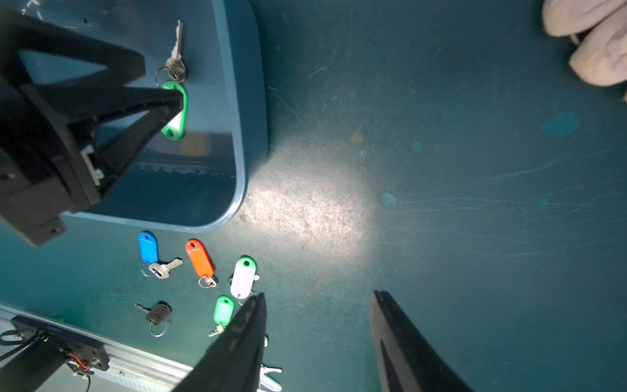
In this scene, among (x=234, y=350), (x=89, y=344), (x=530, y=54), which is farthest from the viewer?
(x=89, y=344)

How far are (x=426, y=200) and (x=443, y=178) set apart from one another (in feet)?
0.068

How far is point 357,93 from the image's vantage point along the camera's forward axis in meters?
0.161

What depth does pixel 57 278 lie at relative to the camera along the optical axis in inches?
13.36

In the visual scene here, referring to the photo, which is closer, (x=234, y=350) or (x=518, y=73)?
(x=234, y=350)

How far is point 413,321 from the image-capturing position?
228mm

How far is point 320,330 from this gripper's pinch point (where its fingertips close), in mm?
197

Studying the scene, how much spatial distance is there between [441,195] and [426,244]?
0.146ft

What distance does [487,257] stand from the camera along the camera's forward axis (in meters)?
0.186

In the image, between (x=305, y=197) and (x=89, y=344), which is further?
(x=89, y=344)

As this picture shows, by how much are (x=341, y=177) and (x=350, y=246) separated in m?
0.066

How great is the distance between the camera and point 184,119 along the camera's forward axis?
7.67 inches

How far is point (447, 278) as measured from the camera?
7.93 inches

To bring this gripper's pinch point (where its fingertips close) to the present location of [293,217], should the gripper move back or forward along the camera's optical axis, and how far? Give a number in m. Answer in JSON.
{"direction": "forward", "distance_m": 0.116}

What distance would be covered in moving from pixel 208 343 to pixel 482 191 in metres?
0.381

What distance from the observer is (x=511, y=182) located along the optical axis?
0.531 ft

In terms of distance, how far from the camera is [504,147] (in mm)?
155

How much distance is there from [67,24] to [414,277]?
1.211 ft

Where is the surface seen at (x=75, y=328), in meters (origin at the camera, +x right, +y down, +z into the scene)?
(-0.419, 0.231, 0.388)

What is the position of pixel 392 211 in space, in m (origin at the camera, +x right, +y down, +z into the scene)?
(0.069, 0.018, 0.189)

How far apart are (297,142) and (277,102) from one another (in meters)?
0.033

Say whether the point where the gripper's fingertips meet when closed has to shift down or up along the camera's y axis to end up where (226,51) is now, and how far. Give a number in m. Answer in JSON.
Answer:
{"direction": "up", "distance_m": 0.113}

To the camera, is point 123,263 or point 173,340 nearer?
point 123,263

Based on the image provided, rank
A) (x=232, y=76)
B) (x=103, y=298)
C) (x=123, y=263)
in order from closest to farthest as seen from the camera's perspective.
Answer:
(x=232, y=76) → (x=123, y=263) → (x=103, y=298)

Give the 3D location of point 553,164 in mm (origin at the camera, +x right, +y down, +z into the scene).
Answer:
(167, -16, 152)

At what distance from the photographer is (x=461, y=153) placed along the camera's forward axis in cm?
16.1

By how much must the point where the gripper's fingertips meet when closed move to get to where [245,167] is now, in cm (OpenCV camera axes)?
(-4.5, -6.3, 3.7)
